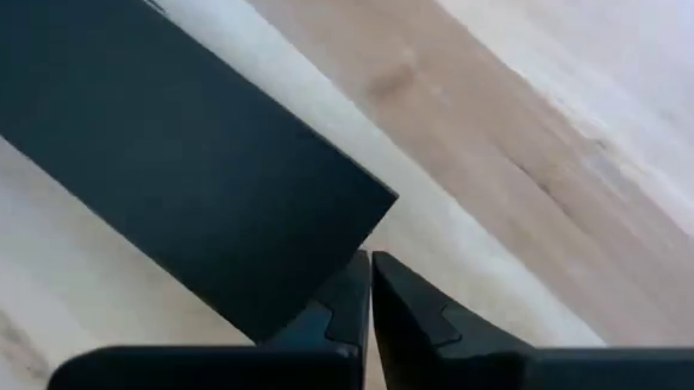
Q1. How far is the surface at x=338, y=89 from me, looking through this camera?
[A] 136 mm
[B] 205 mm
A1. A

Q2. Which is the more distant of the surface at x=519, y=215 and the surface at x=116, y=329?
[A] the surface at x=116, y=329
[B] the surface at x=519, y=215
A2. A

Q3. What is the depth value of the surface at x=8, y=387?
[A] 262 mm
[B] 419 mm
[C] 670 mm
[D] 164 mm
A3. D

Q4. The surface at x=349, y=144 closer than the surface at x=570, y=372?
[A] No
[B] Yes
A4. A

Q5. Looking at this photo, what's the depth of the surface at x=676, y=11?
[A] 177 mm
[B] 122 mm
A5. B

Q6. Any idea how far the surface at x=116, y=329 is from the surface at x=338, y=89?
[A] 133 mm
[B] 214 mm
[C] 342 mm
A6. A

